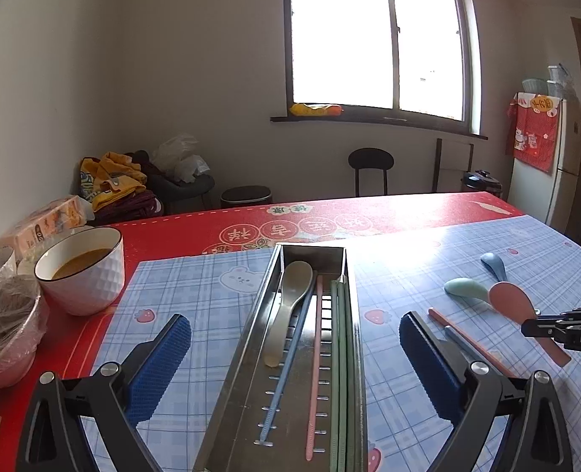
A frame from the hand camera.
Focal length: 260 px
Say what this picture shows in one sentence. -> A metal tray holding a spoon and coloured chopsticks sits on a cloth-covered table, with robot grippers at the edges and more utensils to the right.
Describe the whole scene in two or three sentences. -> A table with a red cover and a pale blue checked cloth holds a metal tray of utensils, with loose spoons and sticks on the right and a white bowl on the left. Black grippers with blue pads reach in from the bottom and right edges. Behind the table are a bright window, a dark chair, a pile of fabric and a white fridge-like appliance.
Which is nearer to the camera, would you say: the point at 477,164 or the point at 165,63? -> The point at 165,63.
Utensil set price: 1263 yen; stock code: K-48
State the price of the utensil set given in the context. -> 1263 yen
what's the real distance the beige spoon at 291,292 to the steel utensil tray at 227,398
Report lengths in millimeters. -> 159 mm.
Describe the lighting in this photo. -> Daylight from a bright, overexposed window
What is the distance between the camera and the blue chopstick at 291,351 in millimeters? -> 222 mm.
